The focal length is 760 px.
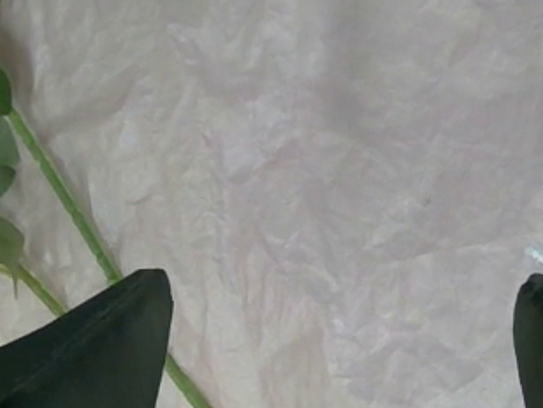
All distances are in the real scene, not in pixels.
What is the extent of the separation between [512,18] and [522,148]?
0.05 meters

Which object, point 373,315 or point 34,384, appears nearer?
point 34,384

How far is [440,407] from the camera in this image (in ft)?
1.10

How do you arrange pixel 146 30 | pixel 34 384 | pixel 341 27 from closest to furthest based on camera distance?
pixel 34 384, pixel 341 27, pixel 146 30

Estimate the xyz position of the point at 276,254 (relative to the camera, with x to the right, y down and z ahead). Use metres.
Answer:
(0.003, 0.023, 0.345)

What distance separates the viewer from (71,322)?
117 millimetres

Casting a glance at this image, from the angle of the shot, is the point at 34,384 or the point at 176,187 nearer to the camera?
the point at 34,384

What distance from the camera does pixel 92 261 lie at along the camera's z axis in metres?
0.37

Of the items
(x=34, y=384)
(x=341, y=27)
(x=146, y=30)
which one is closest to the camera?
(x=34, y=384)

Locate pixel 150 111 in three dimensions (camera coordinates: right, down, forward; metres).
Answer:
(-0.053, -0.042, 0.350)

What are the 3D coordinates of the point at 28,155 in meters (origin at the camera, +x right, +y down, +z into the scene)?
(-0.112, -0.023, 0.368)

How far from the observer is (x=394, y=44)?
317 mm

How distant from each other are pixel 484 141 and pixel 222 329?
0.485 feet

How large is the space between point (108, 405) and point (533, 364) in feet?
0.24

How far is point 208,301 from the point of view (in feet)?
1.18

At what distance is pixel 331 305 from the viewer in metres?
0.34

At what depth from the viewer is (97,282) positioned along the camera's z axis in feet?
1.22

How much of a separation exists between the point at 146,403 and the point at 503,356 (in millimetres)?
214

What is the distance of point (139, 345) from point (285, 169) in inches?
8.22

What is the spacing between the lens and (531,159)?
304 mm

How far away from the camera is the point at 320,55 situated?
1.069 feet

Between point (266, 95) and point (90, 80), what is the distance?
0.269 feet
